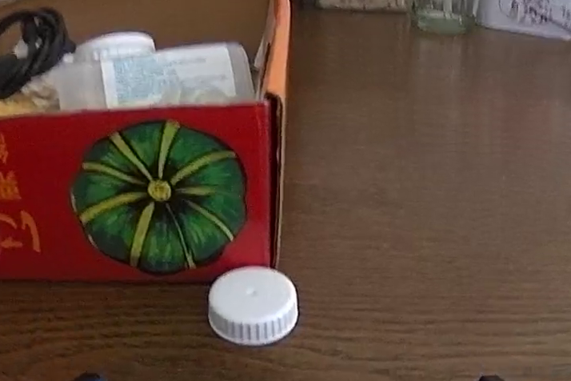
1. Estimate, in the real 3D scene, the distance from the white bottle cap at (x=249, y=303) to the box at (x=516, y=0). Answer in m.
0.468 meters
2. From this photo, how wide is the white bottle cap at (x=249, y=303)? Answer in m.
0.029 meters
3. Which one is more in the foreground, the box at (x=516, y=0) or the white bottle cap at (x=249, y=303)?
the white bottle cap
